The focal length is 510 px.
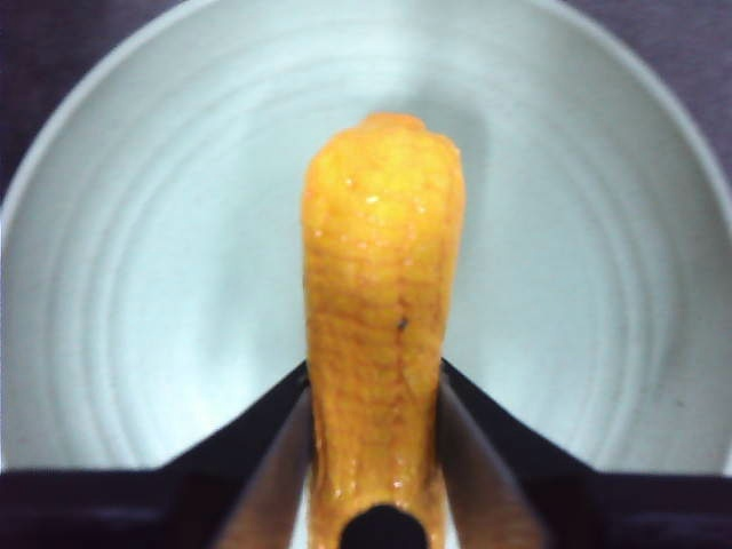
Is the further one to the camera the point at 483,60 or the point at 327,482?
the point at 483,60

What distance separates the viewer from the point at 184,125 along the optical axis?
14.3cm

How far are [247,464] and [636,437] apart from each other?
0.395 feet

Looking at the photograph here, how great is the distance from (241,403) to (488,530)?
88mm

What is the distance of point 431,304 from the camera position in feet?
0.363

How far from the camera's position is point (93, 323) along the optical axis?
14.7 centimetres

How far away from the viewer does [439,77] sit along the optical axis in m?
0.146

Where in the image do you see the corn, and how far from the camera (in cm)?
(382, 331), 10.7 cm

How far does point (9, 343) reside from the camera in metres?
0.135

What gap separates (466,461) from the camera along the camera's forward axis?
0.330 feet

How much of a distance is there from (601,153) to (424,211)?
0.068m

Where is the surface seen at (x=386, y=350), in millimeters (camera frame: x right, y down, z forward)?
(2, 16, 107)

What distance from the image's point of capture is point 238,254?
152 millimetres

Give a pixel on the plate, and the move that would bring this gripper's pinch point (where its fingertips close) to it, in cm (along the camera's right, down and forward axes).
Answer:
(137,285), offset (-6.9, -2.2, 1.7)

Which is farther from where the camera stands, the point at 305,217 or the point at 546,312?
the point at 546,312

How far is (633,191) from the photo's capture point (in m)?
0.145

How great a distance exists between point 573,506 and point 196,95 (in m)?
0.131

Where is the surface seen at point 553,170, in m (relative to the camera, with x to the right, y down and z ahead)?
(0.052, -0.030, 0.150)
